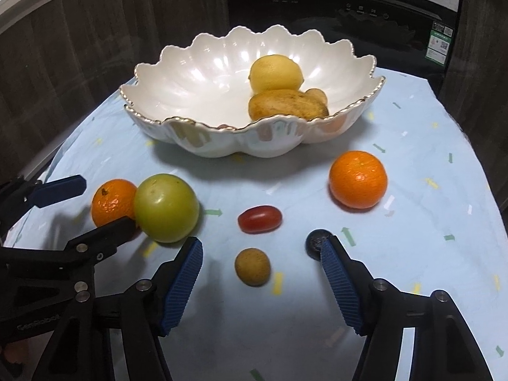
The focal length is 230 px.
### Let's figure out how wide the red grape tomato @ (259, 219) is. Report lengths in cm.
2 cm

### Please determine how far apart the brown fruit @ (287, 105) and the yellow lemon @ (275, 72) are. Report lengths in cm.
5 cm

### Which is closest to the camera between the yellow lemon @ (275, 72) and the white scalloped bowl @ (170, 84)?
the yellow lemon

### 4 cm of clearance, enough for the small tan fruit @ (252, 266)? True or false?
true

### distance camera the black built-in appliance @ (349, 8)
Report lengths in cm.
35 cm

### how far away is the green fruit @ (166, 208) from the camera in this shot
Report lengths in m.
0.13 m

